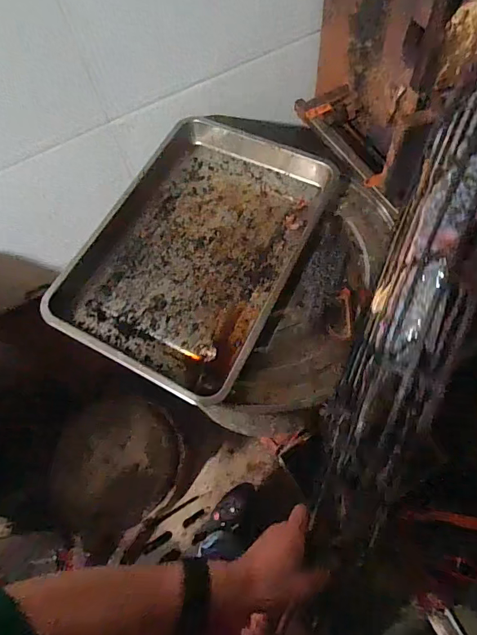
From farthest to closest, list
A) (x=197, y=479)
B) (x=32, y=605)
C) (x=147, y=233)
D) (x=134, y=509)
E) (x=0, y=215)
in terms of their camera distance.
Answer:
(x=197, y=479), (x=134, y=509), (x=0, y=215), (x=147, y=233), (x=32, y=605)

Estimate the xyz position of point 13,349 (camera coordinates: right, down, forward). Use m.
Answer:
(-0.628, 0.089, 1.161)

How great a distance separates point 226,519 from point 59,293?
852 mm

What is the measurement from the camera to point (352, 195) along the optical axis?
0.795 metres

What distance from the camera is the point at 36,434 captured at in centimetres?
129.0

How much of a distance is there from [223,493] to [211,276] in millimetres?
853

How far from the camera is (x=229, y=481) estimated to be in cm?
132.4

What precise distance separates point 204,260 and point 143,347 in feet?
0.629

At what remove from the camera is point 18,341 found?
1161mm

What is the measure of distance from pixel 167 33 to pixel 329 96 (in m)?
0.352

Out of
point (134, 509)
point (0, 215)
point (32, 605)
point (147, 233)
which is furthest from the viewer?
point (134, 509)

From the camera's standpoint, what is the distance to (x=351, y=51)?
77.4cm

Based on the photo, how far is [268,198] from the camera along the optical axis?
0.798m

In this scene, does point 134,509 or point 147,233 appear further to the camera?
point 134,509

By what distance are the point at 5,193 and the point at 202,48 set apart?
0.564 m

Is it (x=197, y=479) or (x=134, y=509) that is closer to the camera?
(x=134, y=509)

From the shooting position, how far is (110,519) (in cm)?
117.0

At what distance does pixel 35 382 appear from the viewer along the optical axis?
1.238 meters

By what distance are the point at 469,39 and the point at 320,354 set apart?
455 mm

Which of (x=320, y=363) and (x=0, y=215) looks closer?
(x=320, y=363)

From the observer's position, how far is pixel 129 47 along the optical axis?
0.803 metres

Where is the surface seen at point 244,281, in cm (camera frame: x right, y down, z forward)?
(1.0, -6.5, 74.1)

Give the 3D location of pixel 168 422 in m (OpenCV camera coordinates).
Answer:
(-0.198, 0.296, 1.170)
